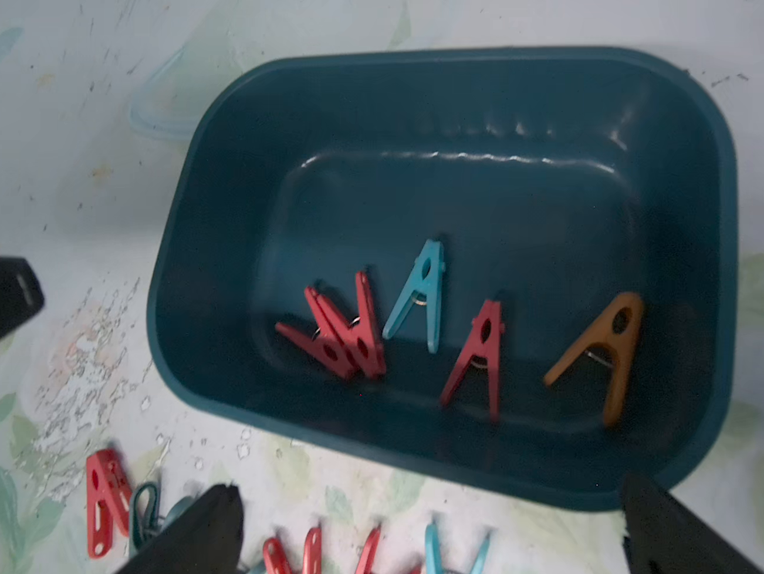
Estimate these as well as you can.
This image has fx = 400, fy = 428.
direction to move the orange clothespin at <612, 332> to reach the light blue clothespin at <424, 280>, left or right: left
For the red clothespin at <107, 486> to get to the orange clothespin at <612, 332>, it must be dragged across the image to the right.
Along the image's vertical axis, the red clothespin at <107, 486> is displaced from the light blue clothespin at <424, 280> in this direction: down.
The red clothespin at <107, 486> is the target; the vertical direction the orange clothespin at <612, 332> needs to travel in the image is down.
